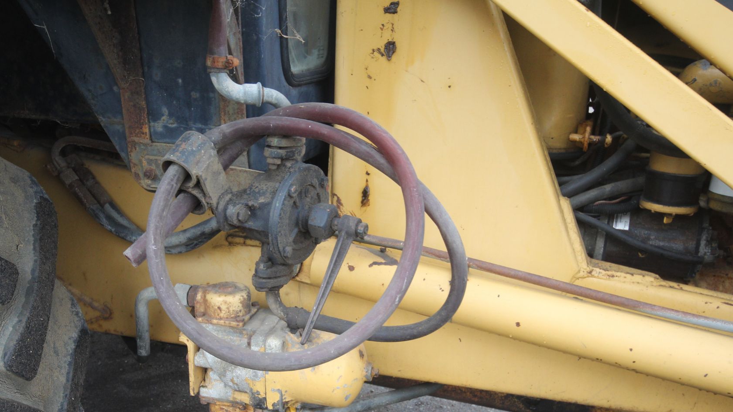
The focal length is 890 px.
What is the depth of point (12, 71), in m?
1.224
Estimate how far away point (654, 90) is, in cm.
93.0
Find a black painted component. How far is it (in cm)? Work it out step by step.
Position in the image: (277, 218)
Edge pixels: (259, 290), (292, 161)
Apparent span = √((292 − 259)² + (290 − 161)²) = 133 px
Real span ≈ 14.4 cm
Distance = focal length × real span ÷ apparent span = 890 × 14.4 ÷ 133 = 96.4 cm
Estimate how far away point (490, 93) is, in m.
1.050
